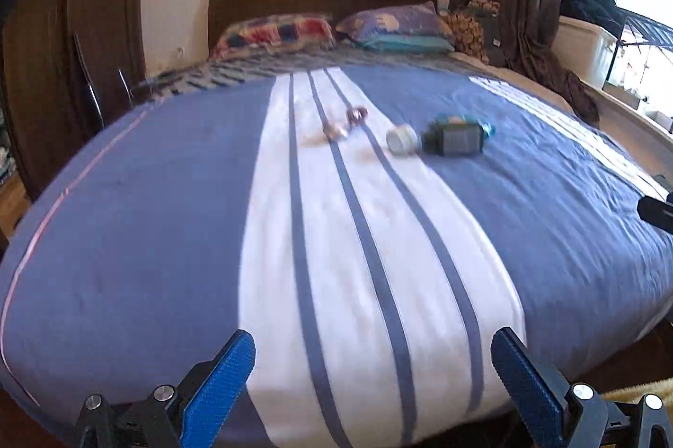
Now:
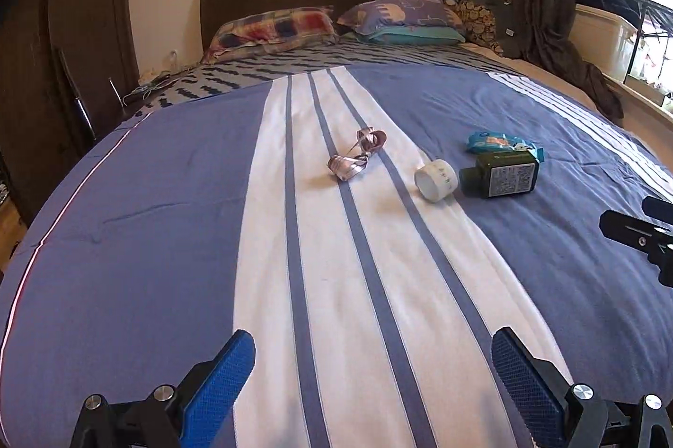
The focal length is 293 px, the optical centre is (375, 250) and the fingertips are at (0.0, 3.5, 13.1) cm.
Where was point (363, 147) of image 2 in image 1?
[350, 121]
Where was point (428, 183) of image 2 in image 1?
[396, 142]
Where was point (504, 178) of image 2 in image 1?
[455, 140]
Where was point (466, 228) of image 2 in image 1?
[432, 181]
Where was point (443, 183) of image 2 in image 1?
[407, 142]
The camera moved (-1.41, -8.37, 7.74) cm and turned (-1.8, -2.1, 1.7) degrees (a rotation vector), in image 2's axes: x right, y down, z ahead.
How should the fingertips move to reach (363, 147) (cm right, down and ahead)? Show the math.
Match in image 1: (350, 121)
Lens distortion: too large to triangulate
Estimated depth: about 31.0 cm
Right of the camera: about -1.3 cm
Down from the camera: about -11.4 cm
Offset = (right, down, depth) - fingertips = (-1.3, -11.4, 31.0) - (0.0, 3.5, 13.1) = (-1.3, -14.9, 17.9) cm
Between the fingers? no
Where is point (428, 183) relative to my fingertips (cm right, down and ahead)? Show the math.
Match in image 1: (396, 142)
Lens distortion: too large to triangulate
Estimated depth: about 25.3 cm
Right of the camera: about 4.7 cm
Down from the camera: about -5.9 cm
Offset = (right, down, depth) - fingertips = (4.7, -5.9, 25.3) - (0.0, 3.5, 13.1) = (4.7, -9.4, 12.2) cm
Between the fingers? no
